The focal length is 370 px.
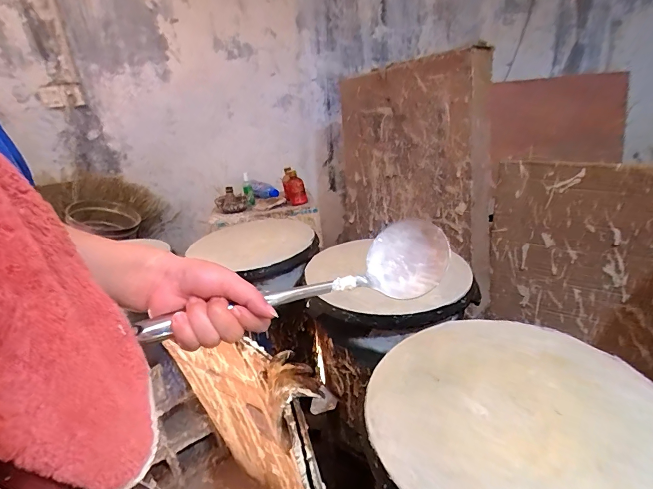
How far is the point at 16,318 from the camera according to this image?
0.16m

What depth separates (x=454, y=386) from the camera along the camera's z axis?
1.723ft

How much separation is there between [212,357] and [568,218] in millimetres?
1292

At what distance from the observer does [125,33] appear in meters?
1.79

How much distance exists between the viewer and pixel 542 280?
146.9 cm

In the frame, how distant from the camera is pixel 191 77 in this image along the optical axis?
1888 mm

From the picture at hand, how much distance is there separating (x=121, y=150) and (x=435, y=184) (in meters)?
1.65

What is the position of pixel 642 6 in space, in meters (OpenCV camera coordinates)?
(1.549, -1.167, 1.812)

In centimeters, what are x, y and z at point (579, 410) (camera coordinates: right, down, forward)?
(31.5, 20.7, 45.9)

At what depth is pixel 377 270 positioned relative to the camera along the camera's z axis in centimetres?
43.9

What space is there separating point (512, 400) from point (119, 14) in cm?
221.3

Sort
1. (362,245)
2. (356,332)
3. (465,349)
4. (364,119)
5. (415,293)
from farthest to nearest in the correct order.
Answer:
(364,119), (362,245), (356,332), (465,349), (415,293)

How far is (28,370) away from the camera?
17.3 cm

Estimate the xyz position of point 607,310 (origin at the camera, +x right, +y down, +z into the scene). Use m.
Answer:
(1.038, 0.243, 1.365)

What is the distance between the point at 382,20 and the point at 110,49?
1.39 metres

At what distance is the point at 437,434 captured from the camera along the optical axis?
46.3 cm

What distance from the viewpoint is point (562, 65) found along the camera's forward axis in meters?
1.91

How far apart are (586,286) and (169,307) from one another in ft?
5.01

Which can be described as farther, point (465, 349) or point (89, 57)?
point (89, 57)

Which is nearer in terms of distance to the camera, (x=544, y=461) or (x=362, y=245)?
(x=544, y=461)

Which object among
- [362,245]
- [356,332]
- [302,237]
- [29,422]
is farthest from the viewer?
[302,237]

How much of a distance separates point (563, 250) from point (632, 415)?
108.1 centimetres

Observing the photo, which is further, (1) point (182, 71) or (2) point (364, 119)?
(1) point (182, 71)
